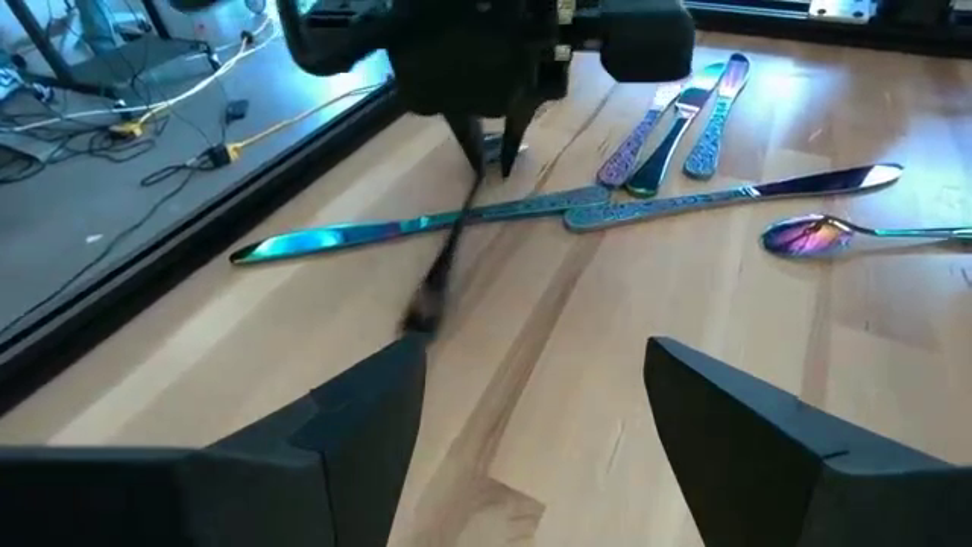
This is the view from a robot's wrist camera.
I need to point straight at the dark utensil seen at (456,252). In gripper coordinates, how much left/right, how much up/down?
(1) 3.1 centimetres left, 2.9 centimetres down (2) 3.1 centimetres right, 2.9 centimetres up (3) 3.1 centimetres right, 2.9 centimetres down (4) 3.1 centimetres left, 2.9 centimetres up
1
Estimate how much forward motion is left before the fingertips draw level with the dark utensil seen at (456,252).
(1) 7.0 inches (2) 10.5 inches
1
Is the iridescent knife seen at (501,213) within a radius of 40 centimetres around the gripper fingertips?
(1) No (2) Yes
2
